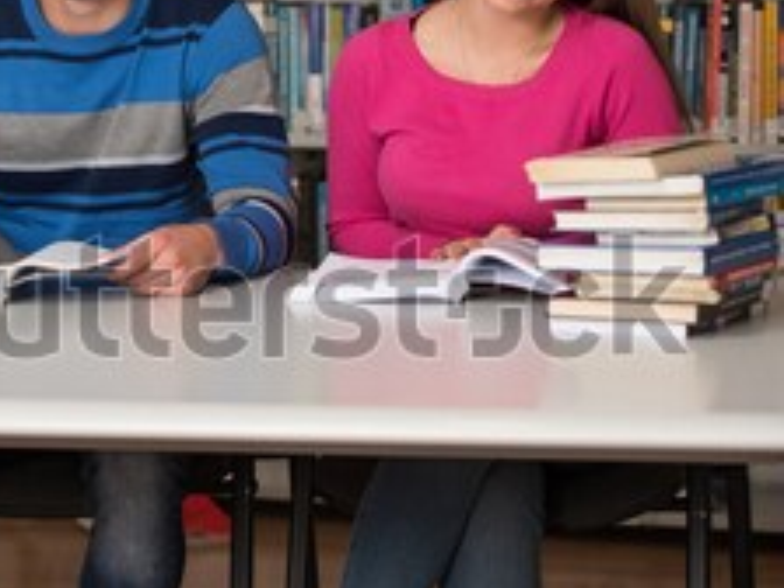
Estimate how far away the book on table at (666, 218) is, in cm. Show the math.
Endpoints: (554, 218), (773, 214)
Actual size: about 20.6 cm
Size in pixels = sqrt((773 - 554)^2 + (218 - 214)^2) = 219 px
Focal length: about 2740 px
Depth = focal length * actual size / size in pixels = 2740 * 20.6 / 219 = 257.7 cm
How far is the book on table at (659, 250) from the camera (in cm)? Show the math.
Endpoints: (539, 262), (781, 247)
Actual size: about 22.7 cm
Size in pixels = sqrt((781 - 539)^2 + (262 - 247)^2) = 242 px
Depth = focal length * actual size / size in pixels = 2740 * 22.7 / 242 = 257.0 cm
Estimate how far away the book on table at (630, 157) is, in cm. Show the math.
Endpoints: (527, 176), (735, 150)
Actual size: about 19.9 cm
Size in pixels = sqrt((735 - 527)^2 + (176 - 150)^2) = 210 px
Depth = focal length * actual size / size in pixels = 2740 * 19.9 / 210 = 259.6 cm
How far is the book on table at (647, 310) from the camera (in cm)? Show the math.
Endpoints: (551, 316), (764, 302)
Actual size: about 20.1 cm
Size in pixels = sqrt((764 - 551)^2 + (316 - 302)^2) = 213 px
Depth = focal length * actual size / size in pixels = 2740 * 20.1 / 213 = 258.6 cm
